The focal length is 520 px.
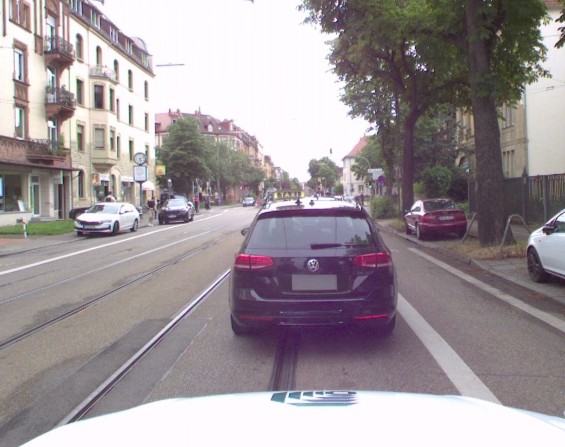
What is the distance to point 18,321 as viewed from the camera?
6951 millimetres

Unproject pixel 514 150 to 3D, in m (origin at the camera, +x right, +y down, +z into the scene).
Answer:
(16.75, -5.20, 36.74)

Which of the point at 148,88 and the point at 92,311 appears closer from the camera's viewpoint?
the point at 92,311

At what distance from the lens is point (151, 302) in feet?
25.6

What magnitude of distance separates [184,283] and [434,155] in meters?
31.7

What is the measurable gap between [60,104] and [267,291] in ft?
113

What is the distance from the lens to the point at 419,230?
59.6 ft

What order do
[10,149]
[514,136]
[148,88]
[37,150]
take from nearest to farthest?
[10,149] < [37,150] < [514,136] < [148,88]

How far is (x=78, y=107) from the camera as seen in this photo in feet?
131

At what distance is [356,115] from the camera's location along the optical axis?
34.5 meters

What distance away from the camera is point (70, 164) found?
38578 mm

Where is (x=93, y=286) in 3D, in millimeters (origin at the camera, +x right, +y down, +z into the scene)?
(-3345, 1079, 9615)

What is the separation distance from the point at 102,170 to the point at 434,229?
108 feet

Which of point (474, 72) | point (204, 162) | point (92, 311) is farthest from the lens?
point (204, 162)

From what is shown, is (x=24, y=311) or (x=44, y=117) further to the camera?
(x=44, y=117)

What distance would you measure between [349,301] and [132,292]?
4886mm

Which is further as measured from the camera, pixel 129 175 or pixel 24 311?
pixel 129 175

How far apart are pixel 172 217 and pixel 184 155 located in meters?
41.6

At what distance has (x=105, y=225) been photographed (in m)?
23.6

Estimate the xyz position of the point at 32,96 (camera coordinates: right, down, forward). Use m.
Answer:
(-15.66, -7.92, 33.32)

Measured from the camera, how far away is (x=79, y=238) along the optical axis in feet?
75.4

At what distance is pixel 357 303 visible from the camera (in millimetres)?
4906

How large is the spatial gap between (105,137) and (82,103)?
122 inches
